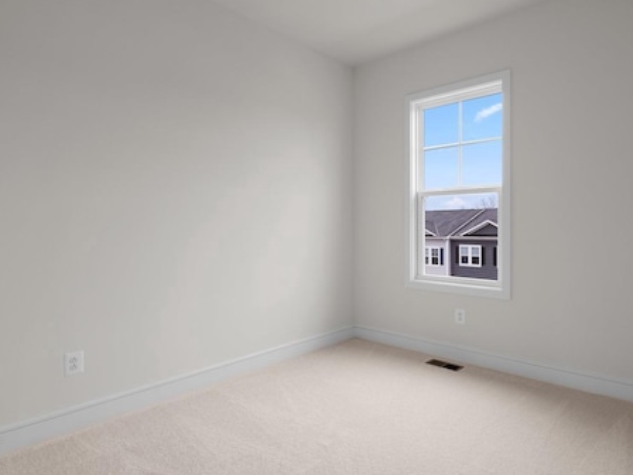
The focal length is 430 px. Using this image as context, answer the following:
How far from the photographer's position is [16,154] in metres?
2.38

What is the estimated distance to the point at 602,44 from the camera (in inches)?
104

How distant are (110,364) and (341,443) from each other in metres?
1.48

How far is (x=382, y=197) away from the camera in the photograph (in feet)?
13.3

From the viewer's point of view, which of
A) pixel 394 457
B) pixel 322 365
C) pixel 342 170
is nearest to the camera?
pixel 394 457

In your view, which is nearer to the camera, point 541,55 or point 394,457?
point 394,457

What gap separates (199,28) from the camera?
10.1 feet

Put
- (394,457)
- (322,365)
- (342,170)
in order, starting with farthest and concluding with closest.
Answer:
(342,170), (322,365), (394,457)

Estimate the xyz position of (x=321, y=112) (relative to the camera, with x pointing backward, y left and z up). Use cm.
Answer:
(-398, -6, 117)

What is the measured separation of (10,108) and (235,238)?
1530 mm

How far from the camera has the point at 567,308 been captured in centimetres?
287

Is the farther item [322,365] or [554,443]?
[322,365]

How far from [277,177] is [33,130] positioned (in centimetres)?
169

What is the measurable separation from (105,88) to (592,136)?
313cm

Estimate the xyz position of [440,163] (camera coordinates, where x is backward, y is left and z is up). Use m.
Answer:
(-3.72, -1.12, 0.67)

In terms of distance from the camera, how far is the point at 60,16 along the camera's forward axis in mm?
2502

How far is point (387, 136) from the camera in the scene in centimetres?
399

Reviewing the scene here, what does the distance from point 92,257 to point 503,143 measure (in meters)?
2.93

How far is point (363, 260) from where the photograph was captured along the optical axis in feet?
14.0

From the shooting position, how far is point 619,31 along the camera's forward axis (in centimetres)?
256

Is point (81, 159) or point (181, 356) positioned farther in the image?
point (181, 356)

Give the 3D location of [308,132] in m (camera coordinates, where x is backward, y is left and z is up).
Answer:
(-3.88, 0.06, 0.96)

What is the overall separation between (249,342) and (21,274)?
1.58 m
